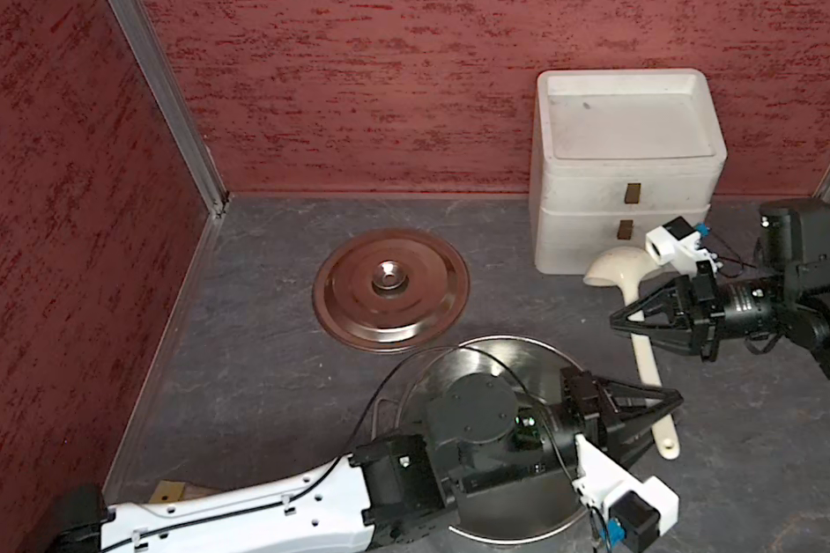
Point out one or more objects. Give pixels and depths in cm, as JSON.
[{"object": "steel pot lid", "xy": [382, 291], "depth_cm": 108.0}]
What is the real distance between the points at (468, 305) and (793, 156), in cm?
67.4
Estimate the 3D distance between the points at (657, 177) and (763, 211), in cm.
35.5
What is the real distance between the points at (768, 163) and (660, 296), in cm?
70.6
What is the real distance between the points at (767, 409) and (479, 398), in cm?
65.5
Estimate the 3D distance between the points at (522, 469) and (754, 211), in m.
0.875
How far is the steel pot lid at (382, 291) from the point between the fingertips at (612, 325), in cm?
53.1
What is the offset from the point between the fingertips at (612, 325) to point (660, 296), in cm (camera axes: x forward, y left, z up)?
-1.1, -4.5, 3.0
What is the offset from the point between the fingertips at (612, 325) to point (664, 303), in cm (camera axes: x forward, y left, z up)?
0.9, -5.5, 2.2
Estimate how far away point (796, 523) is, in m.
0.859
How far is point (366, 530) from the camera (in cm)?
48.2
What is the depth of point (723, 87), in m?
1.079
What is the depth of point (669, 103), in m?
1.042
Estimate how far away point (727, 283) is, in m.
0.624
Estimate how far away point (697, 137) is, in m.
0.990
